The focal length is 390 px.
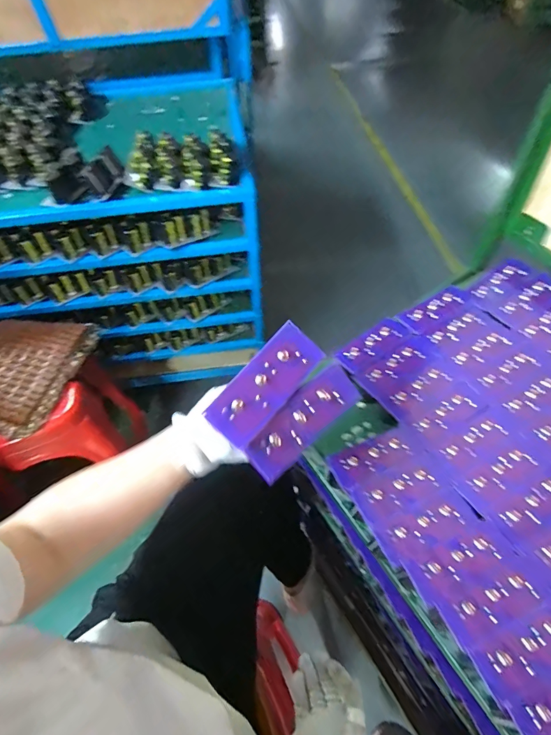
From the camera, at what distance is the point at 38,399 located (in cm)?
80.4

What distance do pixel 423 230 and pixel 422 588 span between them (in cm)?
194.2

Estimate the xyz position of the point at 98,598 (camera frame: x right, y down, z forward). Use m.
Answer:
(-0.243, 0.316, 0.510)

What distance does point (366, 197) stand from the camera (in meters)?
2.128

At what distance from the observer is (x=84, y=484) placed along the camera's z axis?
1.348 ft

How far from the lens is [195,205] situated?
82.5 centimetres

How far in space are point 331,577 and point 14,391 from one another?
2.677ft

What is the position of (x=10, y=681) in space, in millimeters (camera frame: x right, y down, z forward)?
(-155, 183, 214)

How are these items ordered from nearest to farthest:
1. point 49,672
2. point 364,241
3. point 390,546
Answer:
point 49,672, point 390,546, point 364,241

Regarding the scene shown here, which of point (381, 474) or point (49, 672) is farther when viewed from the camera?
point (381, 474)

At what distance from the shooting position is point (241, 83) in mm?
1138

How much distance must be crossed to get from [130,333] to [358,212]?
4.865ft

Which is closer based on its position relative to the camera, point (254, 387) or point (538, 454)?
point (254, 387)

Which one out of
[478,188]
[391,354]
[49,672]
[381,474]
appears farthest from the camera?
[478,188]

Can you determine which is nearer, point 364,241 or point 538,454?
point 538,454

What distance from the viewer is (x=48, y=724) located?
211 mm

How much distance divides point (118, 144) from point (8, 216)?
0.394 m

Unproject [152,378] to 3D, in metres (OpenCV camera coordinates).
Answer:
(-0.407, 0.040, 1.273)

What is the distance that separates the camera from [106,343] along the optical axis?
1136 mm

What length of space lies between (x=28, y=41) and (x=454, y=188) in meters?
2.300

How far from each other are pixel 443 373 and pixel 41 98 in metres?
1.155

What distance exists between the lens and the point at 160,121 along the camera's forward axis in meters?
1.069

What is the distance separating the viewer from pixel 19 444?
0.793 metres
